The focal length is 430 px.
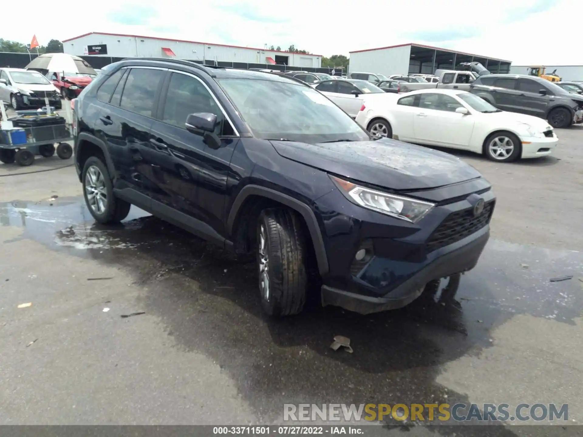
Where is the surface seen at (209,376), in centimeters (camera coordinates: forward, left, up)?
(268, 51, -100)

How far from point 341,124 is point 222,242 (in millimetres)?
1625

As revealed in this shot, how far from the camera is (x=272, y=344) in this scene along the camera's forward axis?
3.02 m

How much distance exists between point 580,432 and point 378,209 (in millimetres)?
1641

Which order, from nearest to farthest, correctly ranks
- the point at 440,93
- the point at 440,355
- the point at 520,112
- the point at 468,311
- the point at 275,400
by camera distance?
the point at 275,400 → the point at 440,355 → the point at 468,311 → the point at 440,93 → the point at 520,112

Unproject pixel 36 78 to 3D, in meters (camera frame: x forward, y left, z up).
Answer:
(17.83, 10.66, 5.88)

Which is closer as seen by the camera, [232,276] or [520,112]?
[232,276]

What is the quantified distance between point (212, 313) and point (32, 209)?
3.99 meters

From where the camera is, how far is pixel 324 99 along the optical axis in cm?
454

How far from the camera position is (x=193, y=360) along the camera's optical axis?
2.83 meters

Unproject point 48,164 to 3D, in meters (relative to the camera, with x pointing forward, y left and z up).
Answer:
(8.88, 5.07, 1.14)

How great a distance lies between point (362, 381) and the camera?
268 cm

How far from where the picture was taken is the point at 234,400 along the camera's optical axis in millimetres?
2488

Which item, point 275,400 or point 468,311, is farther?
point 468,311

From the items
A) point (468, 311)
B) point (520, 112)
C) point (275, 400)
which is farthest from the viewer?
point (520, 112)

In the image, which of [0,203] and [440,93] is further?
[440,93]

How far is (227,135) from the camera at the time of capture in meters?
3.45

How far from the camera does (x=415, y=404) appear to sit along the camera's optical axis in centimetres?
250

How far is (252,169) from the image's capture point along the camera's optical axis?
3.17m

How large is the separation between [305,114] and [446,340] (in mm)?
2271

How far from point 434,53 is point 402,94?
48.6m

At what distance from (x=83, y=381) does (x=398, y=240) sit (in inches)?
83.5

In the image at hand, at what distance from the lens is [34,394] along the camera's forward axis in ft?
8.21
